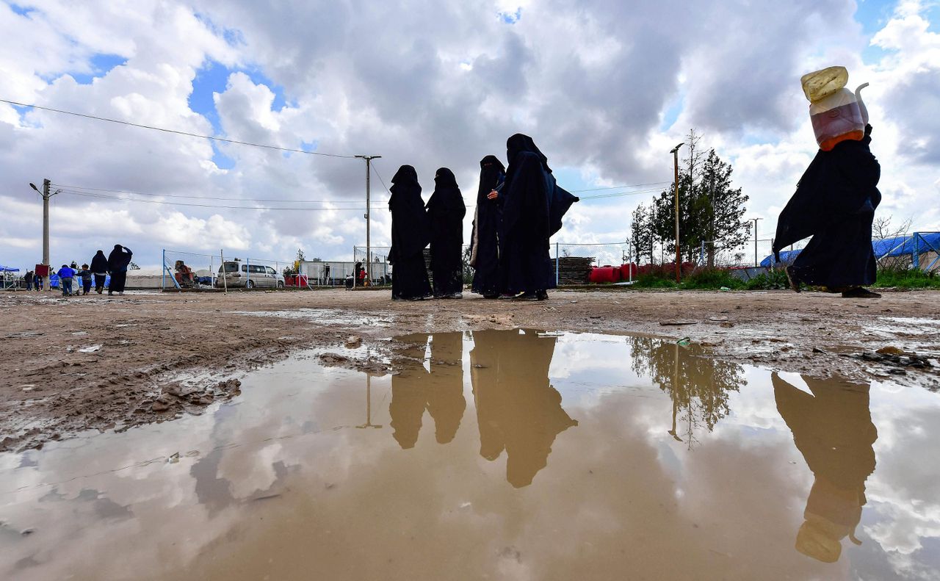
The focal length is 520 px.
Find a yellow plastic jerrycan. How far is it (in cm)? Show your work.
Pixel: (834, 107)
Endpoints: (822, 69), (845, 140)
Apparent span = √((845 - 822)² + (140 - 69)²) = 75 px
Real span ≈ 60.8 cm
Depth = focal length · real span / apparent span = 520 · 60.8 / 75 = 421.5 cm
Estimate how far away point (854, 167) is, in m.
4.27
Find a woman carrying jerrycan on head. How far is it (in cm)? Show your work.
Pixel: (834, 193)
Endpoints: (830, 291), (839, 67)
Apparent span = √((839 - 830)² + (291 - 67)²) = 224 px
Real span ≈ 190.9 cm
Depth = focal length · real span / apparent span = 520 · 190.9 / 224 = 443.2 cm
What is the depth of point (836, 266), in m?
4.54
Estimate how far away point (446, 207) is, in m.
6.21
